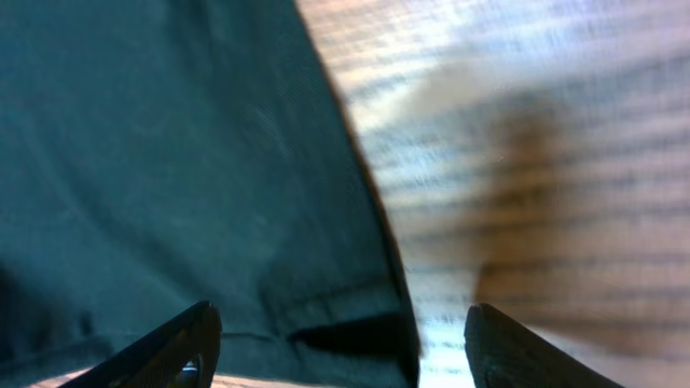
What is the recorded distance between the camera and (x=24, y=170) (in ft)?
0.509

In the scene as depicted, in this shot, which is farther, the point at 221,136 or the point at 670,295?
the point at 221,136

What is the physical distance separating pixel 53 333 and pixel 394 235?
0.608 ft

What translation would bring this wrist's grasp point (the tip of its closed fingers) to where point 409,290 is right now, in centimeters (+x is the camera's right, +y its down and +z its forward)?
(2.1, -0.4, 1.5)

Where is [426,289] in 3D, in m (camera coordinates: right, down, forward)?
(0.026, 0.030, 0.108)

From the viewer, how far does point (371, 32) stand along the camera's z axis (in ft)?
0.325

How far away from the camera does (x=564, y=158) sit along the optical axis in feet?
0.289

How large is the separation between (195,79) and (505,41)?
0.092 meters

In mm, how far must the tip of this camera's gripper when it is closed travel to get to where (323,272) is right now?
21

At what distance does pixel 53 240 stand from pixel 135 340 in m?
0.060

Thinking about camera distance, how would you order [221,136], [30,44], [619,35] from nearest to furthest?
[619,35] < [221,136] < [30,44]

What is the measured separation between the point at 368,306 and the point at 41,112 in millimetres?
152

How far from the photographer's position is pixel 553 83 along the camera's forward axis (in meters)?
0.086

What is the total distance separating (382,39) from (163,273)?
11.9cm

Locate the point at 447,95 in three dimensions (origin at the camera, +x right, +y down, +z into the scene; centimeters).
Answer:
(2.9, -2.7, 9.5)

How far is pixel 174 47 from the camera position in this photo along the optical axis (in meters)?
0.116

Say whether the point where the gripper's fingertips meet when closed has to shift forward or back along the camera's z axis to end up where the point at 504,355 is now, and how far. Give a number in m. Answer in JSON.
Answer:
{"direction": "back", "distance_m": 0.021}

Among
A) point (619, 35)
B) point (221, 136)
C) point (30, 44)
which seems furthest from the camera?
point (30, 44)

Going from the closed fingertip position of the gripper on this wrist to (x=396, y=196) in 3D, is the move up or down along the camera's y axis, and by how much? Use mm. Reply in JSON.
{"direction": "up", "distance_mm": 34}

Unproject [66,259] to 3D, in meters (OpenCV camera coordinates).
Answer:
(-0.127, 0.031, 0.160)

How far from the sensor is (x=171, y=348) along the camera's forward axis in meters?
0.070

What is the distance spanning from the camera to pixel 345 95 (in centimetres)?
10.5

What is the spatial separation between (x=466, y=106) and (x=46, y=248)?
0.192m

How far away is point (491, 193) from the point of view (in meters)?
0.096

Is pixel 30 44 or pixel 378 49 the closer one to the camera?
pixel 378 49

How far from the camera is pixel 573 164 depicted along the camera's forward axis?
8.8 centimetres
